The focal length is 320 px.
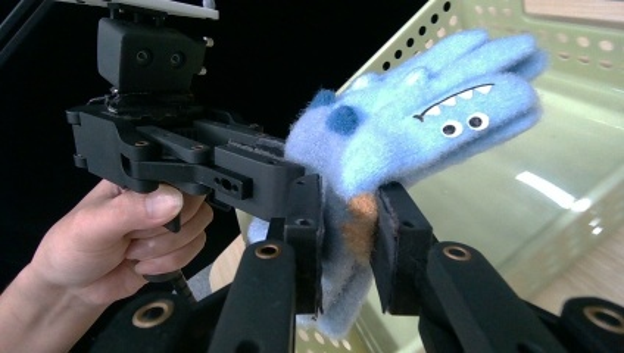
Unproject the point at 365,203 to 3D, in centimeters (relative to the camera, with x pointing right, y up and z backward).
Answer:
(1.5, -0.8, -9.0)

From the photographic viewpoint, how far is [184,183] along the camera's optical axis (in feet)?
0.455

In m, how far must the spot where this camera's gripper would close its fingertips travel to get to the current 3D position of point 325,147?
0.021

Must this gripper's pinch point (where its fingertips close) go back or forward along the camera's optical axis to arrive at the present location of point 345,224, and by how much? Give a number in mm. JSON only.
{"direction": "back", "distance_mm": 21}

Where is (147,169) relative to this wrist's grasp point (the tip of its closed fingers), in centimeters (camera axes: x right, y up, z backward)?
(-7.6, 0.9, -1.8)

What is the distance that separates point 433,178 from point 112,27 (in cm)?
25.7

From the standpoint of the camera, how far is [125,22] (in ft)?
0.557

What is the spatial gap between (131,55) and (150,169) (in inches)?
2.90

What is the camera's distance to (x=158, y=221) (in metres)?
0.152

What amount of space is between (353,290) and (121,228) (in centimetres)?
12.6

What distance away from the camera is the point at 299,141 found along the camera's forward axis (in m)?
0.130

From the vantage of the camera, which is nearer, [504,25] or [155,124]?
[155,124]

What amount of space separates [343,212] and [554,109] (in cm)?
25.0

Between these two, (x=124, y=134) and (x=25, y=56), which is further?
(x=25, y=56)

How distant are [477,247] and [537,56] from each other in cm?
17.4

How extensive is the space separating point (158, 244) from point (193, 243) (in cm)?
2.4

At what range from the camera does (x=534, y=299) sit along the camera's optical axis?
0.196 metres

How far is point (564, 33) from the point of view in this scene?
0.765 feet

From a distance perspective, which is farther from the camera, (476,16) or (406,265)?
(476,16)

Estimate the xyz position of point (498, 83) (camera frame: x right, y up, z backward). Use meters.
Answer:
(0.048, 0.024, -0.082)

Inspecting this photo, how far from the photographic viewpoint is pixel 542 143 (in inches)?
9.55

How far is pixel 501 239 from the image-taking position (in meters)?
0.225

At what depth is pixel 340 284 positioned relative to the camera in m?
0.092

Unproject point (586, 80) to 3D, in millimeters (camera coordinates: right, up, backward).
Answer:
(210, 74, -243)

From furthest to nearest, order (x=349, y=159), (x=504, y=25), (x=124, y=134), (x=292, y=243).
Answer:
(x=504, y=25), (x=124, y=134), (x=349, y=159), (x=292, y=243)

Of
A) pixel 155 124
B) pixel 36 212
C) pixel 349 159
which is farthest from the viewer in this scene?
pixel 36 212

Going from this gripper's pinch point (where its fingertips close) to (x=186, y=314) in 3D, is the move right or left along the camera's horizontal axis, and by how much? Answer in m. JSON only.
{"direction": "left", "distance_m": 0.030}
